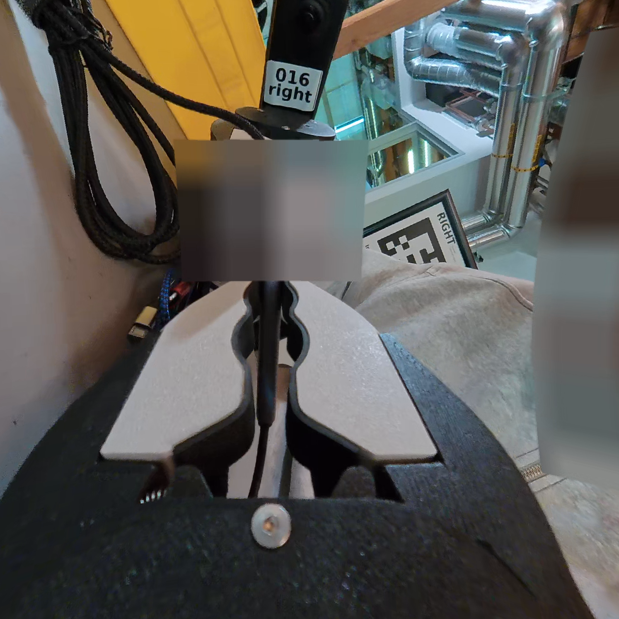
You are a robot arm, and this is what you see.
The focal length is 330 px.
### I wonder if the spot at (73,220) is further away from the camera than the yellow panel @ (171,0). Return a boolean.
false

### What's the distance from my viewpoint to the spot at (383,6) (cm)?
227.6 centimeters

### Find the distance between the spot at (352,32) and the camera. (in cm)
231.6 centimeters

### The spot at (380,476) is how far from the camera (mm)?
64 millimeters

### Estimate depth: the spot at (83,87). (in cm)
12.1 centimeters

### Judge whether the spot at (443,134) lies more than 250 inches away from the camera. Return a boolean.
false

